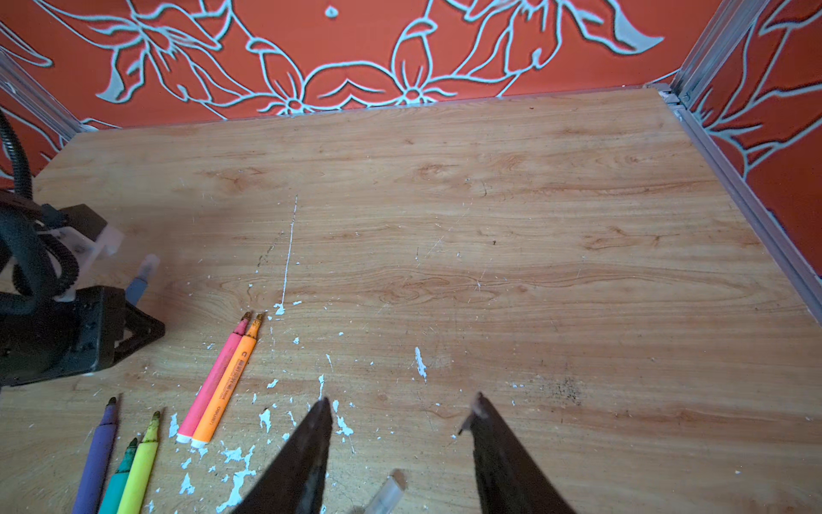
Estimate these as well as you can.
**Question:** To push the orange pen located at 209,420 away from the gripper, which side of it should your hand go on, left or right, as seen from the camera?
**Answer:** right

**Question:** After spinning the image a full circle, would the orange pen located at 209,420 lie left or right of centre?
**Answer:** left

